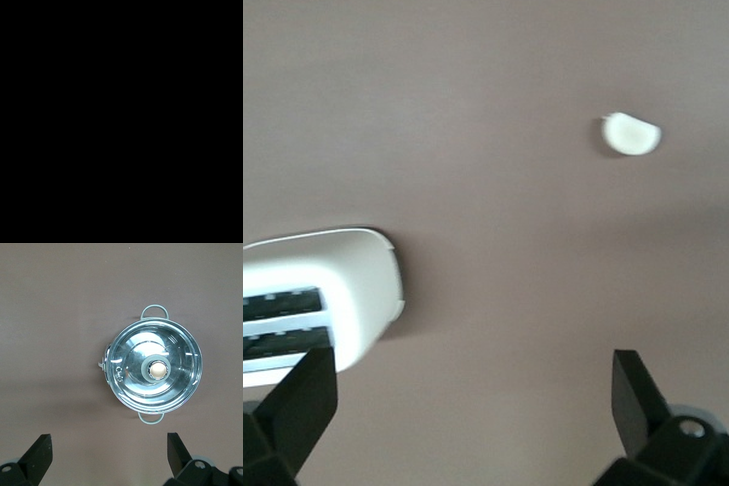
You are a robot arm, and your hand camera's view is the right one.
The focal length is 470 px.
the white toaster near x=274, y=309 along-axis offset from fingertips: 0.332 metres.
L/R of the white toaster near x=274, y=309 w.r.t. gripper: Left.
